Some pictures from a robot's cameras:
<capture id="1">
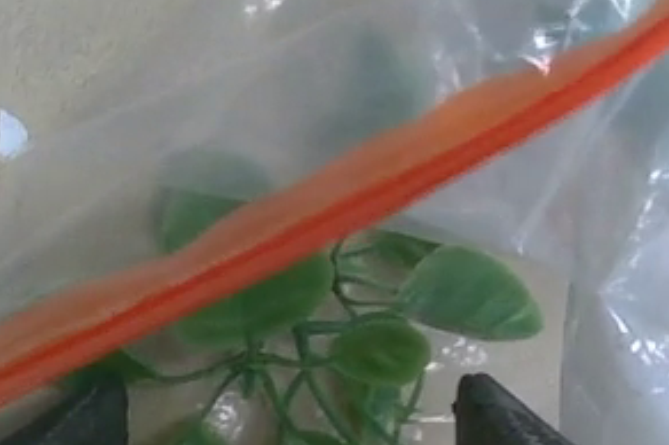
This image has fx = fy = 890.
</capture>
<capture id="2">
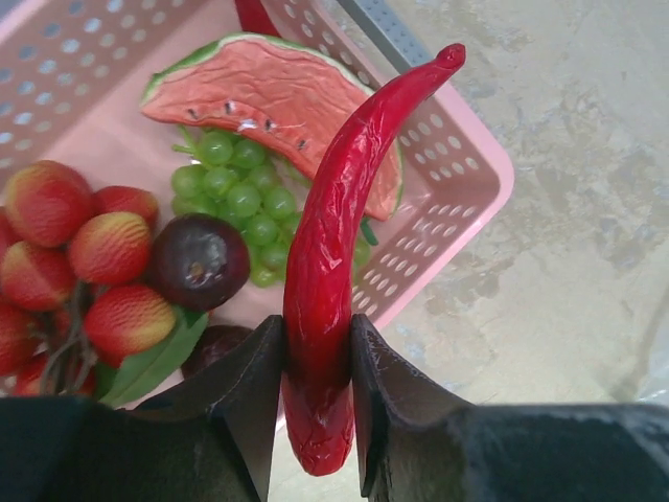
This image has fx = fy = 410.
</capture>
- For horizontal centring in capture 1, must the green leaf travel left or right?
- Left.
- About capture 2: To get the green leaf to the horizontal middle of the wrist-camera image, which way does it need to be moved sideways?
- Right.
